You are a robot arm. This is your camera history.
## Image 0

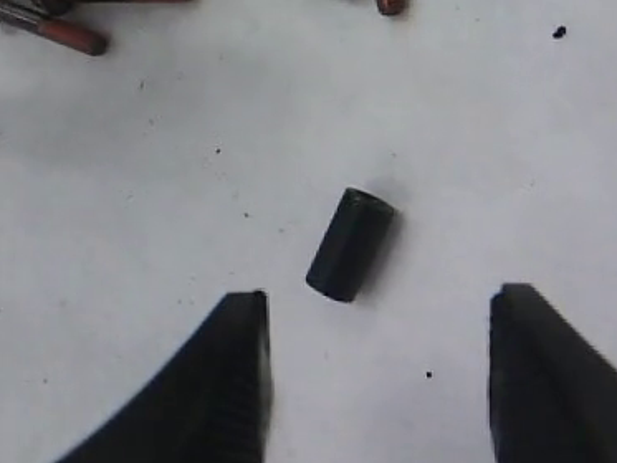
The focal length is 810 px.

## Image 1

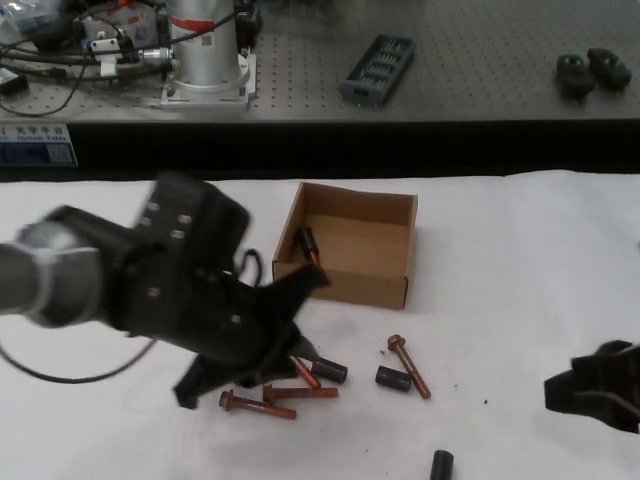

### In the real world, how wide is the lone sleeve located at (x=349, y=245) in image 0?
0.8 in

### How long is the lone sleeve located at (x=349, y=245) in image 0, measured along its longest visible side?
1.4 in

